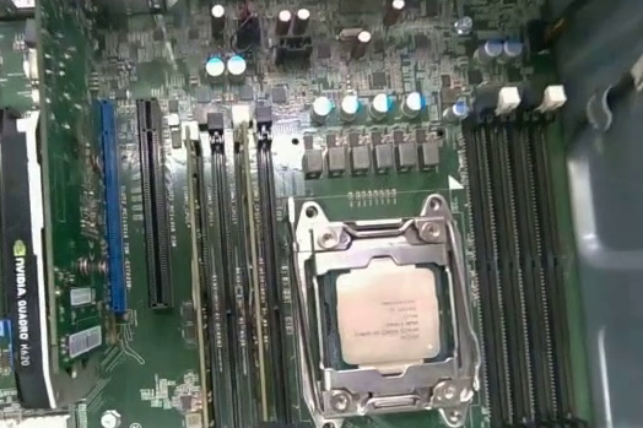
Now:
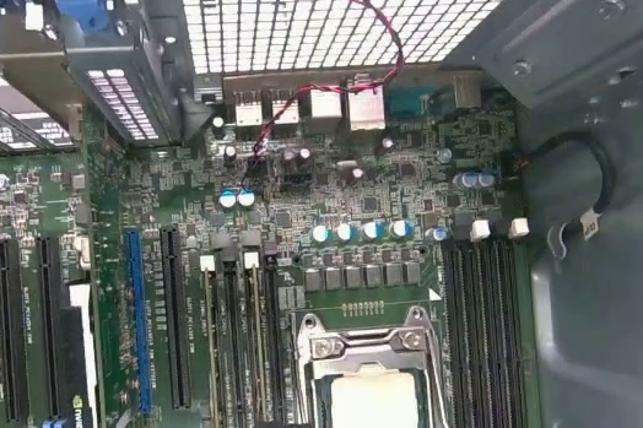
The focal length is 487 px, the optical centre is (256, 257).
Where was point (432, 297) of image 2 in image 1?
[452, 185]
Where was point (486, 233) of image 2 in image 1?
[515, 101]
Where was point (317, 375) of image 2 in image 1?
[319, 270]
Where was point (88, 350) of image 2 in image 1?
[34, 185]
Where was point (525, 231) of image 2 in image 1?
[561, 99]
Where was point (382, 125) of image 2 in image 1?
out of view
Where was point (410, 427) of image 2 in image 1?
[430, 332]
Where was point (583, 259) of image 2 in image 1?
[633, 124]
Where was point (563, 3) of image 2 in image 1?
out of view
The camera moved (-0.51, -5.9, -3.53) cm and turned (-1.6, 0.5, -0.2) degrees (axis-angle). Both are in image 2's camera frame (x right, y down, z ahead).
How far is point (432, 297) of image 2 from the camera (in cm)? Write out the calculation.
In image 1: (452, 185)
Lens distortion: small
Corrected for the turn = (452, 185) rotated by (1.6, -0.5, 0.2) degrees = (448, 172)
Parallax in y = 172 − 297 = -125 px
Pixels from centre = 172 − 257 = -85 px
Depth = (focal length × move down − pixels from centre × move ahead) ÷ parallax = (487 × (-5.9) − (-85) × (-3.53)) ÷ (-125) = (-2873.3 − 300.05) ÷ (-125) = -3173.35 ÷ (-125) = 25.4 cm
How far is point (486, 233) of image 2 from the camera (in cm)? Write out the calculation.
In image 1: (515, 101)
Lens distortion: small
Corrected for the turn = (515, 101) rotated by (1.6, -0.5, 0.2) degrees = (513, 88)
Parallax in y = 88 − 233 = -145 px
Pixels from centre = 88 − 257 = -169 px
Depth = (focal length × move down − pixels from centre × move ahead) ÷ parallax = (487 × (-5.9) − (-169) × (-3.53)) ÷ (-145) = (-2873.3 − 596.57) ÷ (-145) = -3469.87 ÷ (-145) = 23.9 cm
